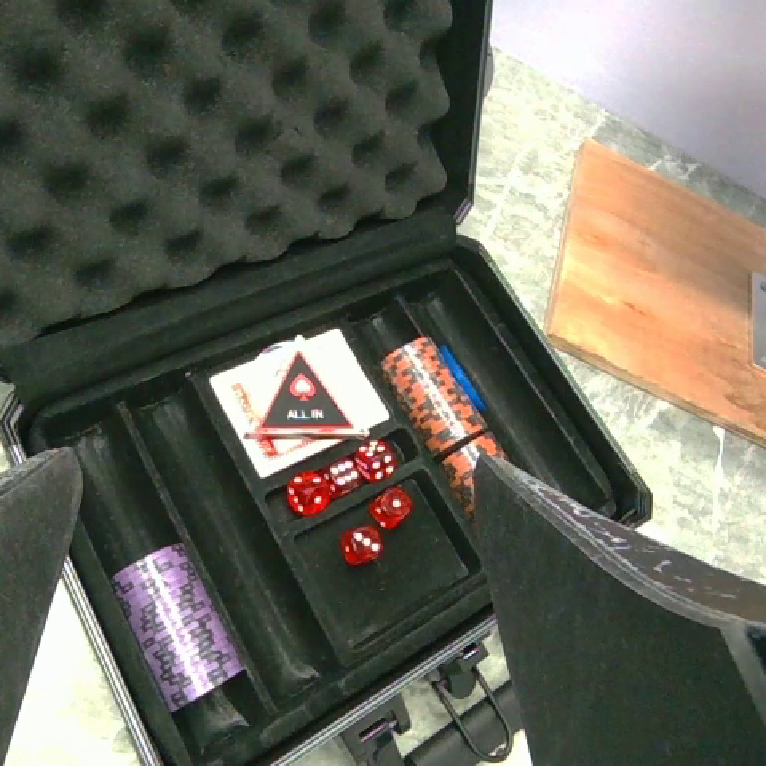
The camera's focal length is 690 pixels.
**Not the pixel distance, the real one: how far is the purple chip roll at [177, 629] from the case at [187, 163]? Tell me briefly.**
22.9 centimeters

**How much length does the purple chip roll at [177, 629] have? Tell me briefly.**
Estimated 6.6 centimeters.

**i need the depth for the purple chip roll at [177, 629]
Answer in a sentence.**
The camera is 31.7 centimeters from the purple chip roll at [177, 629].

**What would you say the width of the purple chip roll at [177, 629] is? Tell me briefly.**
Best guess: 3.7 centimeters.

